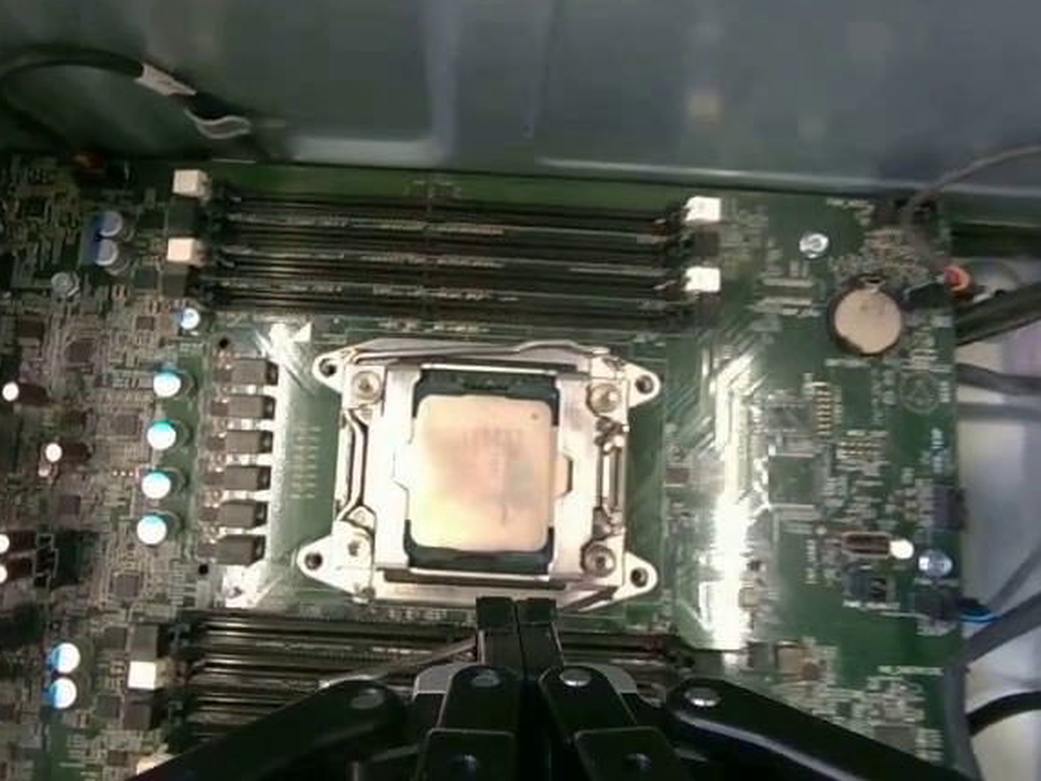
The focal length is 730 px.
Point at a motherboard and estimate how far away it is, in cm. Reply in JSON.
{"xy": [326, 406], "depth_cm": 21.4}
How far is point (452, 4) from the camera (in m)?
0.144
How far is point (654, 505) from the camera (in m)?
0.212
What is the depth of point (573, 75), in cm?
16.9
